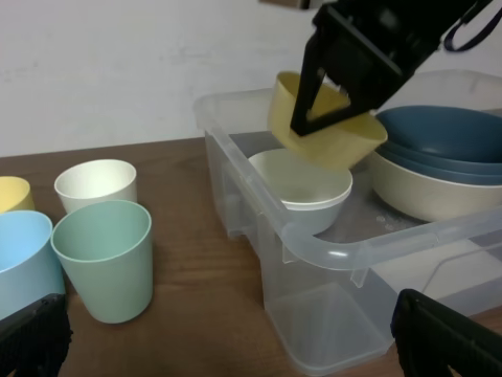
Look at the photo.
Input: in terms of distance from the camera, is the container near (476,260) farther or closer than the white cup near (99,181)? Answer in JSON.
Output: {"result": "closer"}
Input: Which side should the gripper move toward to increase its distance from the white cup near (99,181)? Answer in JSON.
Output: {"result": "right"}
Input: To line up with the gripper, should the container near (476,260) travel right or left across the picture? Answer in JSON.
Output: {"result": "left"}
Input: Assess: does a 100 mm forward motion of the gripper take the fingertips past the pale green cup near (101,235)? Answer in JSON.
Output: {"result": false}
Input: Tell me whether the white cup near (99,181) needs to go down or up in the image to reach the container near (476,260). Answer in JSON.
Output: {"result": "down"}
